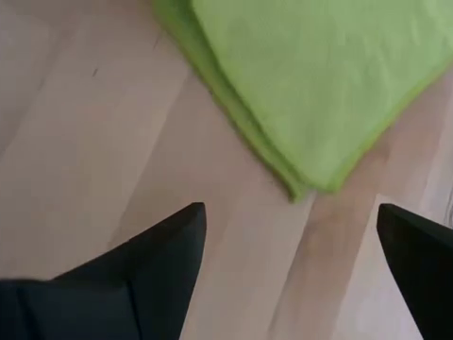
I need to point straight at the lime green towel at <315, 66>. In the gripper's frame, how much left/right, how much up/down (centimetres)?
right by 2.3; up by 5.1
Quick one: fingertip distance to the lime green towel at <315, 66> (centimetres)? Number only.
10.5
